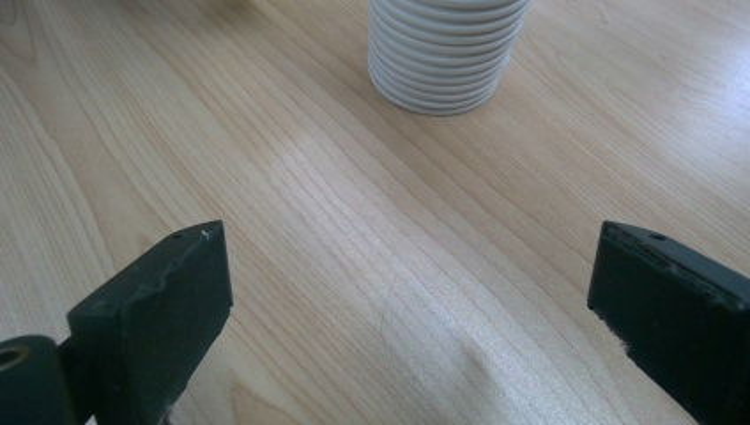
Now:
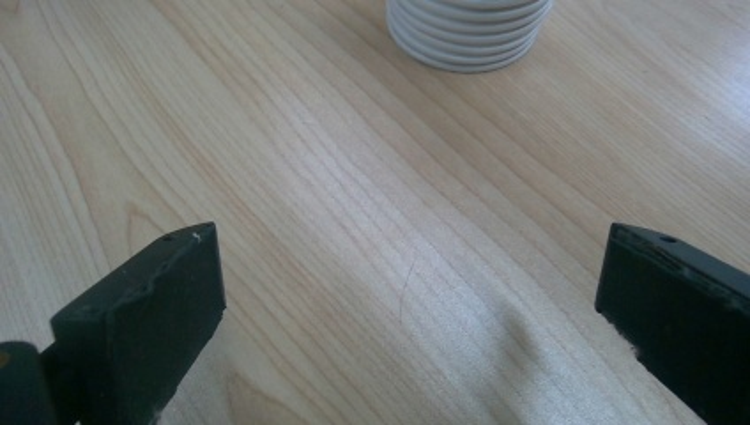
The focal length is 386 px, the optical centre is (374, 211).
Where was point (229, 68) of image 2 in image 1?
[228, 112]
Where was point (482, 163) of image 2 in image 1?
[451, 196]
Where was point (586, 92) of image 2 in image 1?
[541, 133]
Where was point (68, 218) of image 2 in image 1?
[86, 249]
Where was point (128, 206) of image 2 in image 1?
[140, 238]
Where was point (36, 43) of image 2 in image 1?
[53, 90]
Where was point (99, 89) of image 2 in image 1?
[111, 132]
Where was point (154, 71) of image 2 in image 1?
[161, 115]
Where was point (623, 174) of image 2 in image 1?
[572, 204]
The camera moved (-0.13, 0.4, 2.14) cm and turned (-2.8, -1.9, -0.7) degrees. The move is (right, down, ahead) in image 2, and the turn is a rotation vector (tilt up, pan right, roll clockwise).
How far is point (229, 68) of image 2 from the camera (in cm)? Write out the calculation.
Same point in image 1: (228, 112)
Lens distortion: small
Without the rotation = (228, 112) rotated by (2.8, 1.9, 0.7) degrees = (242, 91)
Shift in y = 91 - 68 = 23 px
Pixels from centre = 91 - 211 = -120 px
Depth = (focal length · move down - pixels from centre · move ahead) / shift = (386 · 0.4 - (-120) · 2.14) / 23 = (154.4 - (-256.8)) / 23 = 411.2 / 23 = 17.9 cm
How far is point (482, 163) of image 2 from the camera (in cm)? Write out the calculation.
Same point in image 1: (451, 196)
Lens distortion: small
Without the rotation = (451, 196) rotated by (2.8, 1.9, 0.7) degrees = (465, 178)
Shift in x = 465 - 482 = -17 px
Pixels from centre = 465 - 374 = 91 px
Depth = (focal length · move right - pixels from centre · move ahead) / shift = (386 · (-0.13) - 91 · 2.14) / (-17) = (-50.18 - 194.74) / (-17) = -244.92 / (-17) = 14.4 cm
